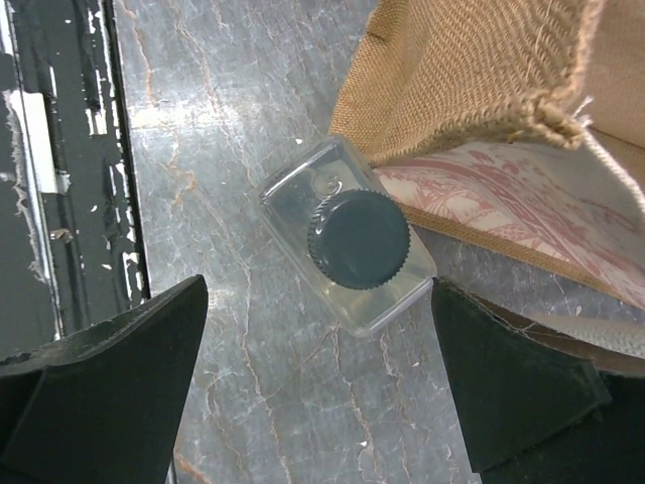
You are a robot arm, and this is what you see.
1. distance from camera to the point at (522, 465)?
(A) 0.085 m
(B) 0.044 m
A
2. Does the point at (320, 167) lie farther from the camera than the point at (538, 115)?
(A) No
(B) Yes
B
3. What's the range from the camera to the point at (165, 227)?
(A) 0.078 m
(B) 0.189 m
(C) 0.295 m
(D) 0.122 m
C
4. Tell me which of the point at (536, 347) and the point at (336, 422) is more distant from the lens.
(A) the point at (536, 347)
(B) the point at (336, 422)
B
5. How far is the point at (538, 115) away from the point at (536, 347)?
(A) 0.047 m
(B) 0.068 m
A
6. In this picture, how far from the camera is the point at (112, 446)?
(A) 0.083 m
(B) 0.626 m
(C) 0.162 m
(D) 0.319 m
A
